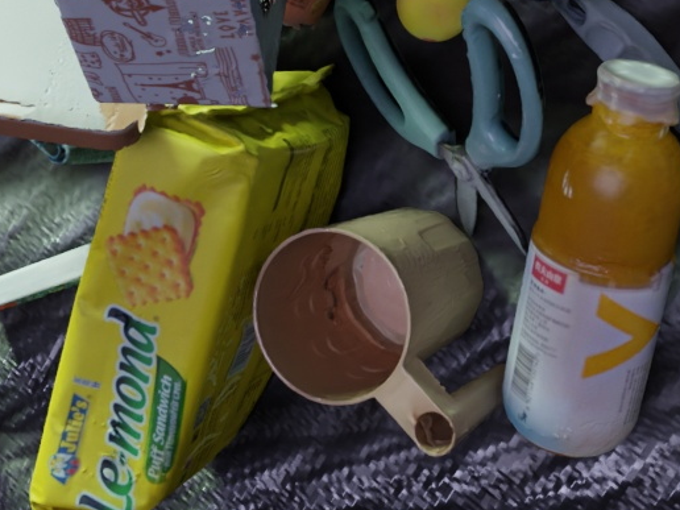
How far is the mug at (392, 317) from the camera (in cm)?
60.6
